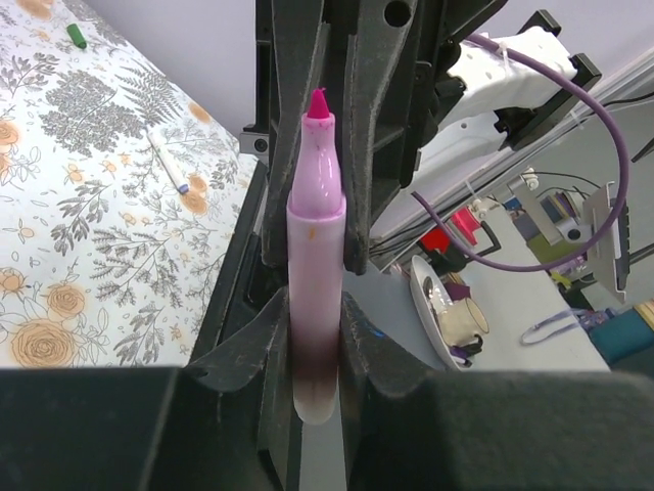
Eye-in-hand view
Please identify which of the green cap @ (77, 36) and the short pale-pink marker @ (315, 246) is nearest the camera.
the short pale-pink marker
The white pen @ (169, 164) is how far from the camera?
501 mm
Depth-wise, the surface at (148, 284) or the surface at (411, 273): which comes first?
the surface at (148, 284)
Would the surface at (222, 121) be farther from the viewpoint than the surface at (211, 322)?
yes
